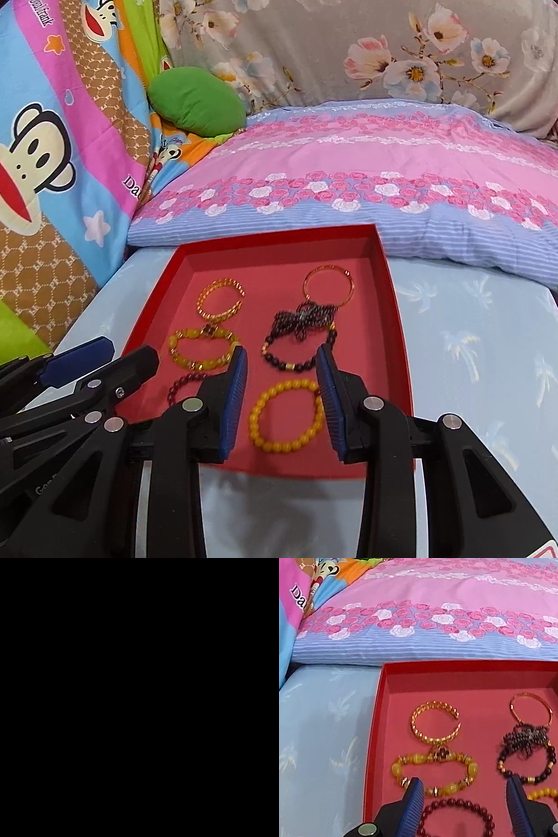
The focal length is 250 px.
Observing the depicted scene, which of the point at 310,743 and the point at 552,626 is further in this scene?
the point at 552,626

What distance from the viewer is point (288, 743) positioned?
27.4 cm

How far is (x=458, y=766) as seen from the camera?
23.9cm

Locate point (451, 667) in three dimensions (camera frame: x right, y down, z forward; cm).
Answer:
(4.0, -3.7, 29.5)

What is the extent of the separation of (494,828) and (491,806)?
0.022 metres

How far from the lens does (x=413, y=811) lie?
0.098 m

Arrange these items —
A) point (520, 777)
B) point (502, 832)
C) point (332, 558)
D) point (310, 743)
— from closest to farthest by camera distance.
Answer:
1. point (502, 832)
2. point (520, 777)
3. point (310, 743)
4. point (332, 558)

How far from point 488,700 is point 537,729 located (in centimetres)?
7.7

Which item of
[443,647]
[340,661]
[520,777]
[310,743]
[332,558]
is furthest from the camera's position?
[332,558]

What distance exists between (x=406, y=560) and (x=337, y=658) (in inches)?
20.89

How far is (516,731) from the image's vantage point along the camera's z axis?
0.247 meters

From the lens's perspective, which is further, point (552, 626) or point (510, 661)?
point (552, 626)

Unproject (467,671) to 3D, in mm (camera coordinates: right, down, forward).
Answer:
(60, -33, 299)

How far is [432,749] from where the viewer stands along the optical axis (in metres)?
0.251

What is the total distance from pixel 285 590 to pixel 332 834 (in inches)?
15.00

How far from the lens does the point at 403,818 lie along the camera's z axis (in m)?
0.086

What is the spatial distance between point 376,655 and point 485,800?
24.4 cm

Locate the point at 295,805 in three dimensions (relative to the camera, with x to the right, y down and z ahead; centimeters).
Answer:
(-13.4, 10.6, 21.6)

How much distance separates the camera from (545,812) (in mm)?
78

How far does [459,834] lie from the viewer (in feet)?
0.616

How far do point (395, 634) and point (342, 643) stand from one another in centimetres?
8.2

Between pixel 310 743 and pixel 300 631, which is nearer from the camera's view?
pixel 310 743

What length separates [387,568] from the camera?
64.9 centimetres
